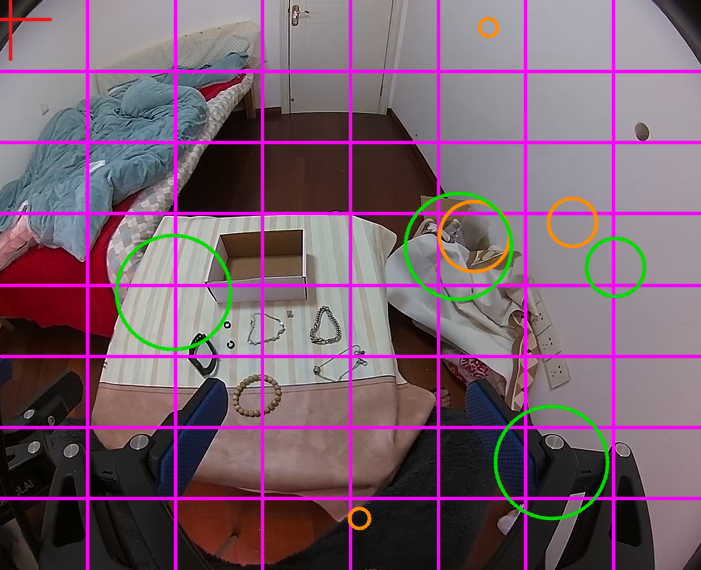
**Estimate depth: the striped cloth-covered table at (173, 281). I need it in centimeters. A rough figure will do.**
The striped cloth-covered table at (173, 281) sits about 54 centimeters away.

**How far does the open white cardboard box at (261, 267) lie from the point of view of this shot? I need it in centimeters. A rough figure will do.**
Maybe 57 centimeters.

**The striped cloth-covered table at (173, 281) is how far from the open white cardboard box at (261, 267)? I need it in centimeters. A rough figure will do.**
Best guess: 21 centimeters.

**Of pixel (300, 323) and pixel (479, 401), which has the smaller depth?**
Should be pixel (479, 401).

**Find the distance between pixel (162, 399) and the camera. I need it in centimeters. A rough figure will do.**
It's about 39 centimeters away.

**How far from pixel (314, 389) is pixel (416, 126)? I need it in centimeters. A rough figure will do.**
191 centimeters

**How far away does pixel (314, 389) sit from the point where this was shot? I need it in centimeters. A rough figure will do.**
I'd estimate 44 centimeters.

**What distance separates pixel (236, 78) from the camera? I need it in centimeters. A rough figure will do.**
I'd estimate 148 centimeters.

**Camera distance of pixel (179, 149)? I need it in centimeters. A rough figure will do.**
I'd say 81 centimeters.

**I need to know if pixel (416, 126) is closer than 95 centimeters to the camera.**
no

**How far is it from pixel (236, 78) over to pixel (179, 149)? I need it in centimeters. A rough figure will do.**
~117 centimeters

